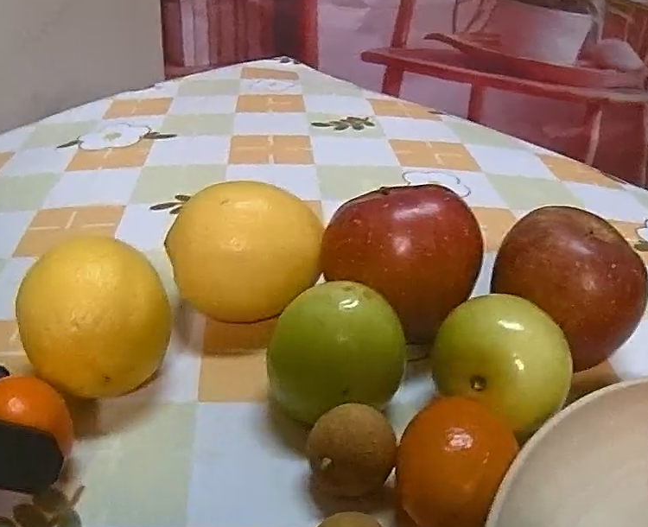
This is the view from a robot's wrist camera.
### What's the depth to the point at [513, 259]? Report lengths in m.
0.229

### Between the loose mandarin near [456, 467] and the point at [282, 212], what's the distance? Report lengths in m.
0.122

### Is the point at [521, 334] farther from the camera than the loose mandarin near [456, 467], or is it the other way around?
point at [521, 334]

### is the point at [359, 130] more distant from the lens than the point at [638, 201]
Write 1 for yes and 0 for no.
1

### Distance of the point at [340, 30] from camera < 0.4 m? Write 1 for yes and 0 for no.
0

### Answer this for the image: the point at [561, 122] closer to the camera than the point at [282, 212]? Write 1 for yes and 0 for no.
0

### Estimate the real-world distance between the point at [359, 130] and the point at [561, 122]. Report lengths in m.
0.568

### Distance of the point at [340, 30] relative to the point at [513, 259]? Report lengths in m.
0.708

